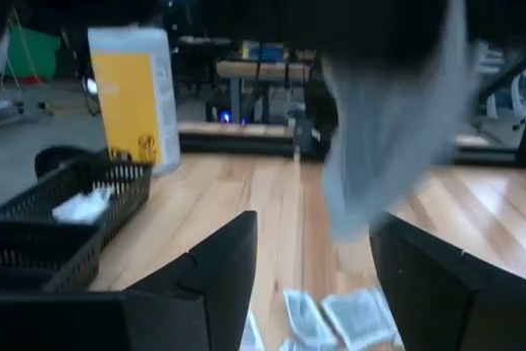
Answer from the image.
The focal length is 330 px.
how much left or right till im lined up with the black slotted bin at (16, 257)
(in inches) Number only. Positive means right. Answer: -10.7
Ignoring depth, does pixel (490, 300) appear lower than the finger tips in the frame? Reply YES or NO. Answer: YES
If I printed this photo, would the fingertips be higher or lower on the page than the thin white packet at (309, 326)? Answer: higher
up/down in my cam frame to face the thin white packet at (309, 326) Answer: down
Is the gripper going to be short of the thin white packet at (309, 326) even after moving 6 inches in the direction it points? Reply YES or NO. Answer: NO
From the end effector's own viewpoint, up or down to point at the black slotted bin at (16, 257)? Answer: down
